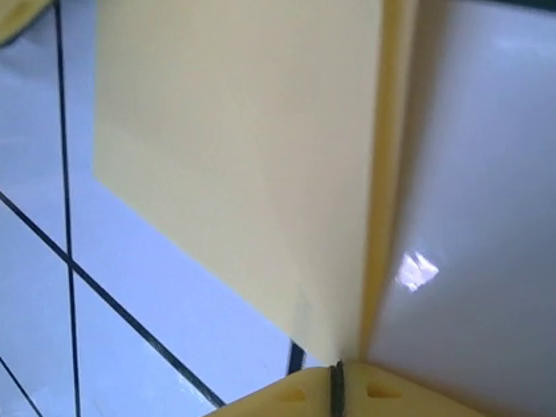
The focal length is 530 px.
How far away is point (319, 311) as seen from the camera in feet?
0.312

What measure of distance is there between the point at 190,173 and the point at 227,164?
14 millimetres

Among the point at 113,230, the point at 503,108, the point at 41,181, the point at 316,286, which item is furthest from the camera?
the point at 41,181

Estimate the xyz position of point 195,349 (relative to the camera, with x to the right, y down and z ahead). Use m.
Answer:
(-0.020, 0.035, 0.132)

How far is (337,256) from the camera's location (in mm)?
88

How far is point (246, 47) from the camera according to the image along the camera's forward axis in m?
0.093

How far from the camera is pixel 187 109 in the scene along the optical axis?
0.111 meters

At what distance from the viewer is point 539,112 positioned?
6.0 centimetres

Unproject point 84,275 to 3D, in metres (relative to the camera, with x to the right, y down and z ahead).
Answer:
(-0.061, 0.021, 0.173)

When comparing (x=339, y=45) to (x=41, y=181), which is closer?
(x=339, y=45)

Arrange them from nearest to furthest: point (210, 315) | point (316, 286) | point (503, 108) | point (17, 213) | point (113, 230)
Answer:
point (503, 108) < point (316, 286) < point (210, 315) < point (113, 230) < point (17, 213)

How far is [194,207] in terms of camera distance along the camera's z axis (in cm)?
11.8

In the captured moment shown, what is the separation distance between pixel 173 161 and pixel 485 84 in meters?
0.075

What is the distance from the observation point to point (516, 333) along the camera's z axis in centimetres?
6.8

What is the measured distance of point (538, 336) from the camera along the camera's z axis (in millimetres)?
66

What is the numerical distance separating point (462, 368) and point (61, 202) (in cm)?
13.9

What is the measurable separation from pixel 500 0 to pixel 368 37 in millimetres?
19

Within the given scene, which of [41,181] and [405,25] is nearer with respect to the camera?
[405,25]

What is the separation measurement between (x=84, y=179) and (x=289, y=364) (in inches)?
3.42

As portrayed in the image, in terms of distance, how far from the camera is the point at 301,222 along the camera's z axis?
3.66 inches

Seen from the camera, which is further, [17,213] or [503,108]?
[17,213]

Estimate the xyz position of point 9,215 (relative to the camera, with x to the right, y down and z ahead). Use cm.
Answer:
(-10.4, 0.3, 21.3)
